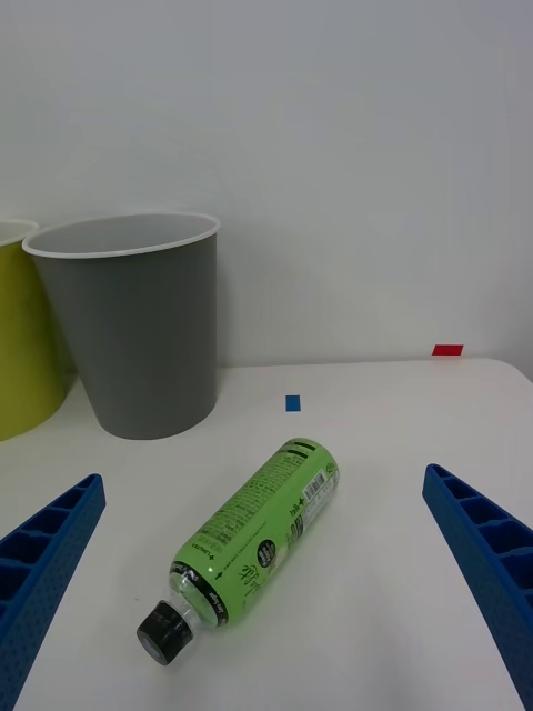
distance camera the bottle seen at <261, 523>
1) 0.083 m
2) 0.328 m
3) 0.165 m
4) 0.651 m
2
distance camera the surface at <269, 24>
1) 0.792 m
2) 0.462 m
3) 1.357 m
2
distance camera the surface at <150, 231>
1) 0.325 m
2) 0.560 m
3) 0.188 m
2
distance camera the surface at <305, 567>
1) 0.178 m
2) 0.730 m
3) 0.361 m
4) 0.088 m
3
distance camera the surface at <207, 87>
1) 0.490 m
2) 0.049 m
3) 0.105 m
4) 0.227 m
1
